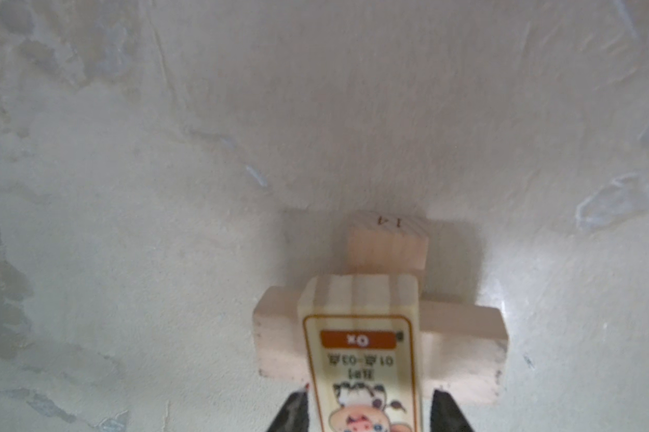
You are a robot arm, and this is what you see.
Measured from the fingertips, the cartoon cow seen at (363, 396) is 0.007 m away.
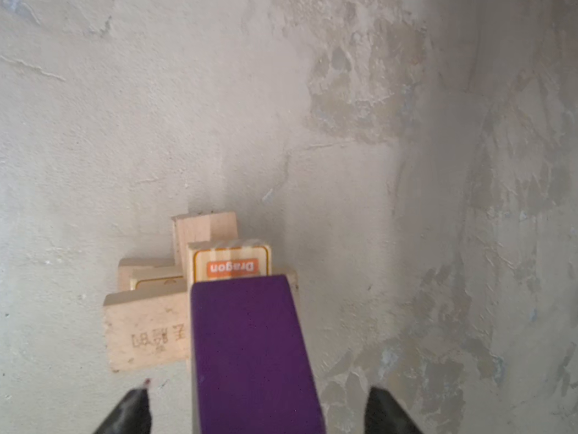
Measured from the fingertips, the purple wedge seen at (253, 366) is 0.013 m away.
